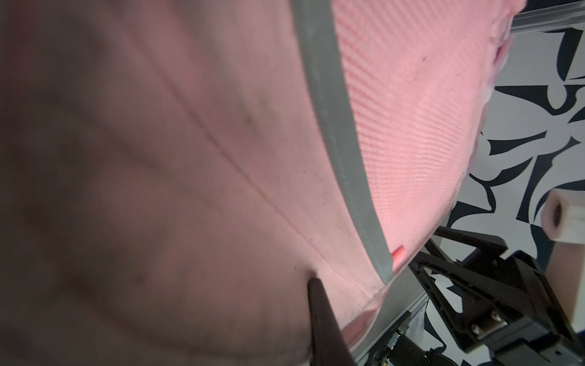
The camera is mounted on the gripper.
Can you tell how far the surface at (285, 288) is from the camera?
Options: 3.4 inches | 6.2 inches | 1.8 inches | 1.0 inches
3.4 inches
From where this photo was taken, how far away is the surface at (424, 85)?
Options: 0.3 inches | 3.0 inches | 1.4 inches | 0.7 inches
3.0 inches
Nearer to camera: the surface at (413, 65), or the surface at (537, 64)?
Options: the surface at (413, 65) | the surface at (537, 64)
the surface at (413, 65)
Answer this for the image: the surface at (455, 221) closer to the camera than the surface at (533, 329)?
Options: No | Yes
No
I need the actual distance from the surface at (537, 64) to the surface at (413, 65), not the on-screen one.
Options: 45.6 inches | 30.4 inches
30.4 inches
What's the distance from my viewpoint to the surface at (537, 92)?
Options: 32.9 inches | 20.6 inches
20.6 inches
